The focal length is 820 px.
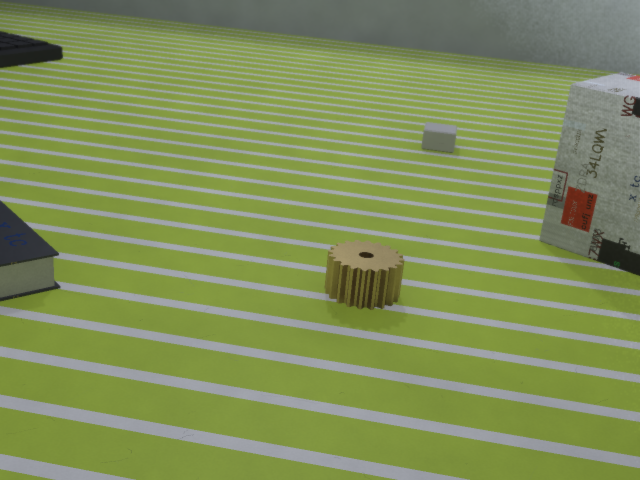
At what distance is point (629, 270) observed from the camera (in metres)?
0.429

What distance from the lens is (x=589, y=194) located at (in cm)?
43.4

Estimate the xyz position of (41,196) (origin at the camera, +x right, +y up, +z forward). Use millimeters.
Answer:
(-156, 24, 459)

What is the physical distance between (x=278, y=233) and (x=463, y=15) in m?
0.681

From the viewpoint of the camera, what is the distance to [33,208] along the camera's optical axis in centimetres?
44.2

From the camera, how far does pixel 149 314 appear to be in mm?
344

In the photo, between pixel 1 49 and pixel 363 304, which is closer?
pixel 363 304

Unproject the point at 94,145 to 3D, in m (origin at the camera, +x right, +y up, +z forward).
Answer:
(-0.153, 0.064, 0.555)

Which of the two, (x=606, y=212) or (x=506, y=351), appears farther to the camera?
(x=606, y=212)

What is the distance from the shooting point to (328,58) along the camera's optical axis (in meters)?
0.936

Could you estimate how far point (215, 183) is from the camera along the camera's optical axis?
0.505 m

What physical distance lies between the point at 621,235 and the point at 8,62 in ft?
1.873

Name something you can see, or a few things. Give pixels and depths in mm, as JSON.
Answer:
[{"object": "gear", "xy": [364, 274], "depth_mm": 359}]

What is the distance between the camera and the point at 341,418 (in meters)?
0.287

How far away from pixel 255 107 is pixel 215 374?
41.9cm

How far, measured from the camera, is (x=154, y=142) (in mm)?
574

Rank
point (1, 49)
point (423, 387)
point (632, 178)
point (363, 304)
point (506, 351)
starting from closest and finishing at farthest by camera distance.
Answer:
point (423, 387), point (506, 351), point (363, 304), point (632, 178), point (1, 49)

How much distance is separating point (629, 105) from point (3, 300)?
0.309m
